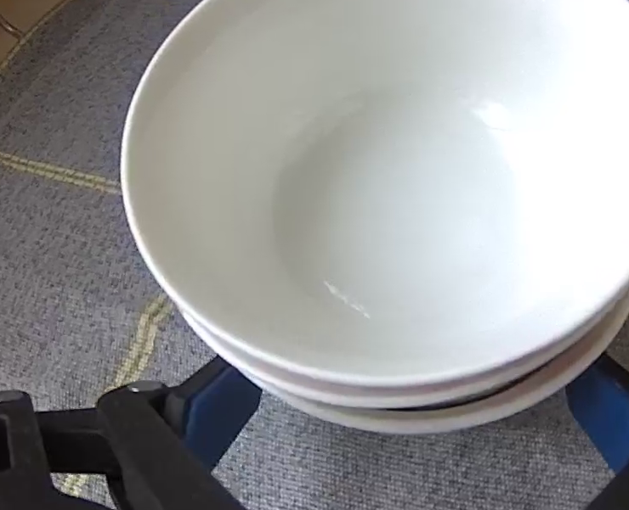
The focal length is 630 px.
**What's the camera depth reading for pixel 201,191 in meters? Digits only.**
0.130

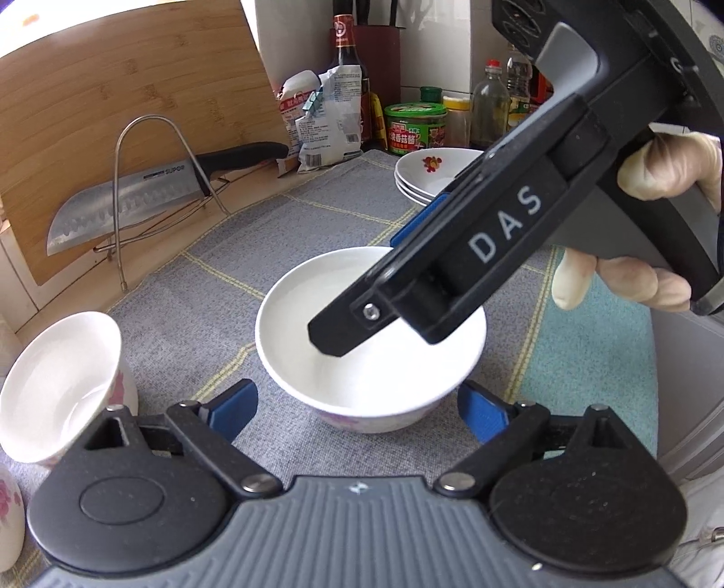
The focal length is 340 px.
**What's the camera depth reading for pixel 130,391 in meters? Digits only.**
0.154

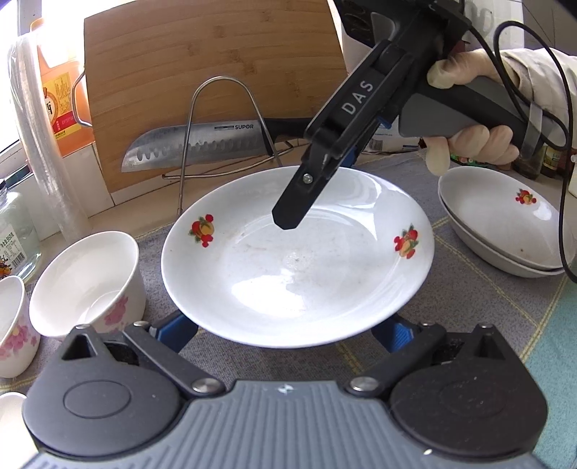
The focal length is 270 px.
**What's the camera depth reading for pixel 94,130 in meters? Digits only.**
0.235

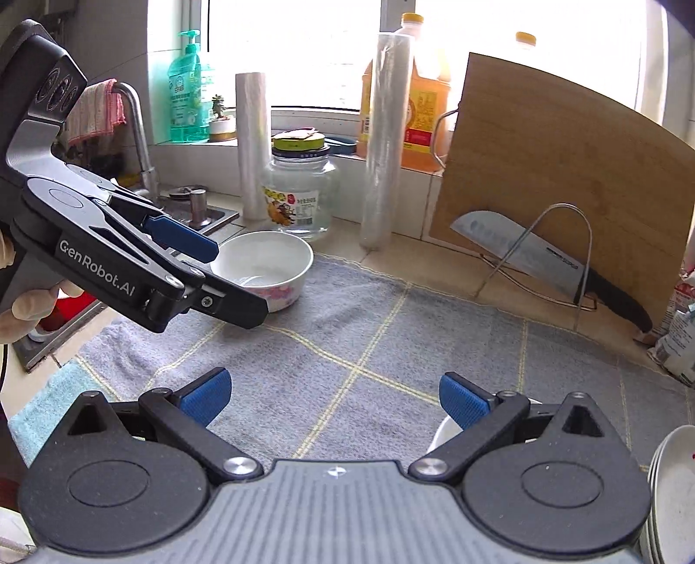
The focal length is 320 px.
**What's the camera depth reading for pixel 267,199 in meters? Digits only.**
0.438

